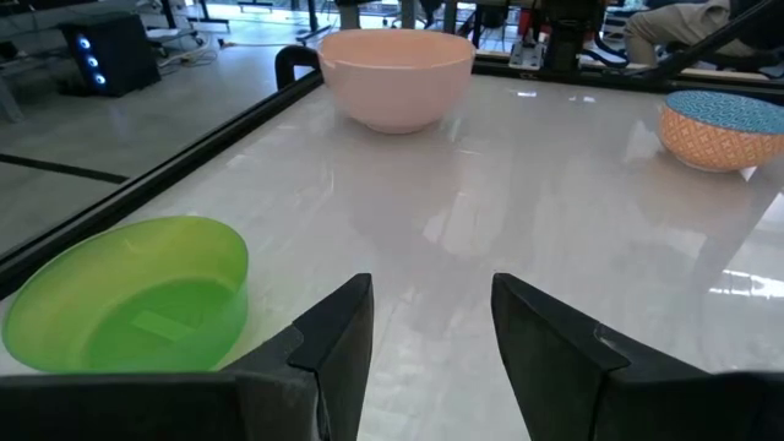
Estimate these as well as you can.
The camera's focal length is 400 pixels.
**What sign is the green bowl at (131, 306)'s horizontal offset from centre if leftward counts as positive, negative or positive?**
positive

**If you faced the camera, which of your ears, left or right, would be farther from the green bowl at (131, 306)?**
left

